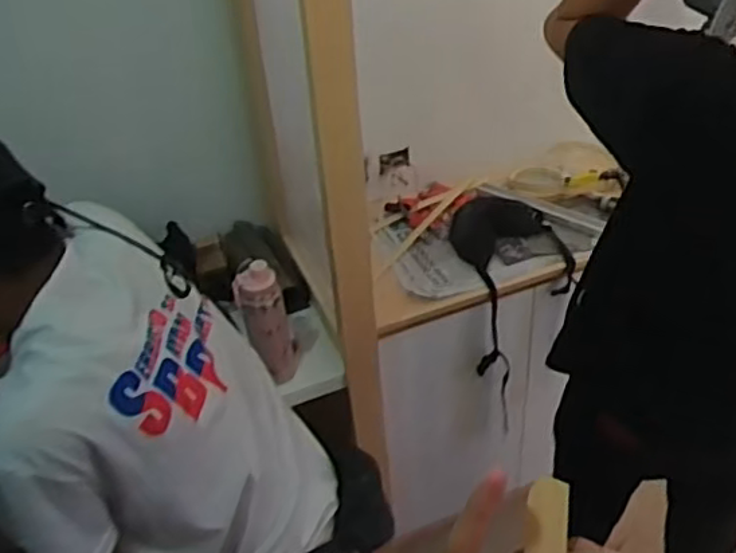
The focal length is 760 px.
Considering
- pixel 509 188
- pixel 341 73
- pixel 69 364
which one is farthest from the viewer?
pixel 509 188

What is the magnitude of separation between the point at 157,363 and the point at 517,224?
108.2 cm

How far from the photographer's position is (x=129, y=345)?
0.82 m

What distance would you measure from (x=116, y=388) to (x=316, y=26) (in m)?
0.59

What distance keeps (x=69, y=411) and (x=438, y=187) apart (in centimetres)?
129.0

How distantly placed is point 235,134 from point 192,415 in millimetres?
976

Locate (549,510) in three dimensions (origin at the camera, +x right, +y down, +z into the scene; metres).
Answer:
(0.090, 0.115, 0.376)

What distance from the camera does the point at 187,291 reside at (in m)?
0.95

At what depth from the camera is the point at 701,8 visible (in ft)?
5.75

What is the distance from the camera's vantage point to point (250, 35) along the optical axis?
62.16 inches

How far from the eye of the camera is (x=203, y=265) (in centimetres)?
150.3

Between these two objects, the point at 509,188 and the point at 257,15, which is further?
the point at 509,188

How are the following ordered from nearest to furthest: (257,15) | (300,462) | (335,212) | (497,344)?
(300,462), (335,212), (257,15), (497,344)

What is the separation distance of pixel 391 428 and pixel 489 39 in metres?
1.07

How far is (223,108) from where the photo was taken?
5.408 ft

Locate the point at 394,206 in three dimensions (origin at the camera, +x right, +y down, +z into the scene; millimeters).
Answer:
(62, -167, 1811)

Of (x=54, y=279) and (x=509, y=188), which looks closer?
(x=54, y=279)

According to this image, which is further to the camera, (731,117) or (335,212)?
(335,212)

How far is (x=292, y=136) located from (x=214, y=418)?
33.17 inches

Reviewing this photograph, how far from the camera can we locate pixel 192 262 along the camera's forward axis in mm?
1489

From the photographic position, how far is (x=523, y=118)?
7.147 ft

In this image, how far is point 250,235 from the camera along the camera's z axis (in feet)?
5.21

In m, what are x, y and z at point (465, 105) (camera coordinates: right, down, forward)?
(0.262, -0.460, 2.055)
